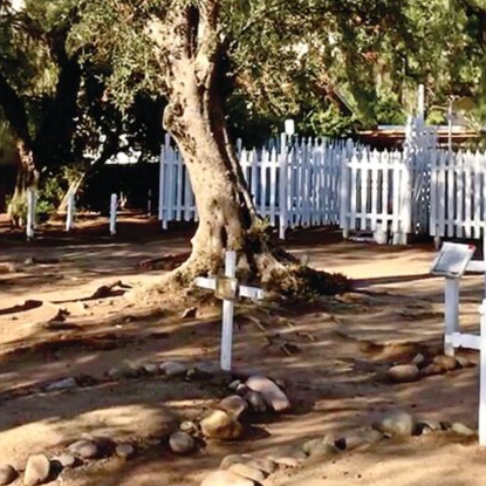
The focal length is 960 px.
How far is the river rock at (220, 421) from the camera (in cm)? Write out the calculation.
Endpoints: (198, 424), (242, 424)
Physical size: about 27.5 cm
Size in the image = 242 - 198 = 44 px
Depth = focal length * physical size / size in the image = 960 * 27.5 / 44 = 600.0 cm
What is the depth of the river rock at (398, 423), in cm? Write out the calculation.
Endpoints: (378, 424), (417, 424)
Physical size: about 23.8 cm
Size in the image = 417 - 378 = 39 px
Depth = focal length * physical size / size in the image = 960 * 23.8 / 39 = 585.8 cm
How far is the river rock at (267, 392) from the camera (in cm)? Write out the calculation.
Endpoints: (250, 376), (287, 410)
Physical size: about 34.6 cm
Size in the image = sqrt((287 - 250)^2 + (410 - 376)^2) = 50 px
Depth = focal length * physical size / size in the image = 960 * 34.6 / 50 = 664.3 cm
